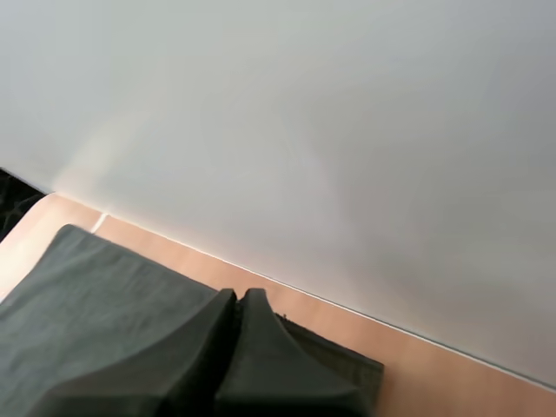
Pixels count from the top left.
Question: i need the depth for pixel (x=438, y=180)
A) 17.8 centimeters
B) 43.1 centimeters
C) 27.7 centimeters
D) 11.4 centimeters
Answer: D

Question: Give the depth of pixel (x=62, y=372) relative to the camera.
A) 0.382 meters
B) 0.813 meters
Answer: A

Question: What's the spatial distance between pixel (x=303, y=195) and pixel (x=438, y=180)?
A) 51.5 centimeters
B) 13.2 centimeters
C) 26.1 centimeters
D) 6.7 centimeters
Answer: D

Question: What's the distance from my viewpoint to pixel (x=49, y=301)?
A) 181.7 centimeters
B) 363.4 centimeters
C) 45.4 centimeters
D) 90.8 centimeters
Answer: C

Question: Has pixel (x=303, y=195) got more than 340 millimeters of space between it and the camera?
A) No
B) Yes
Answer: A

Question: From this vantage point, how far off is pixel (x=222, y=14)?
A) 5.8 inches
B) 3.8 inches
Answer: B

